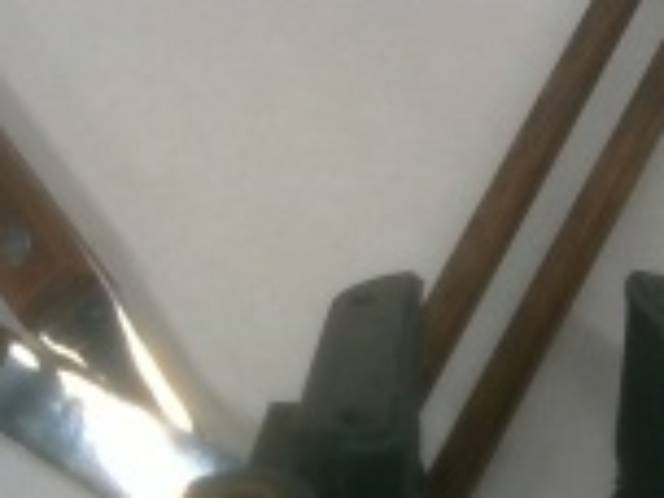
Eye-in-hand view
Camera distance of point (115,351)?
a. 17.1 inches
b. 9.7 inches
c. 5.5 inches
c.
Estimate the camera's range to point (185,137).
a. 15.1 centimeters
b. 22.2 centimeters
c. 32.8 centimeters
a.
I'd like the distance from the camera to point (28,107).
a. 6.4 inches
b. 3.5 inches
a.
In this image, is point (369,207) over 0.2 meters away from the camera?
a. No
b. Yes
a.
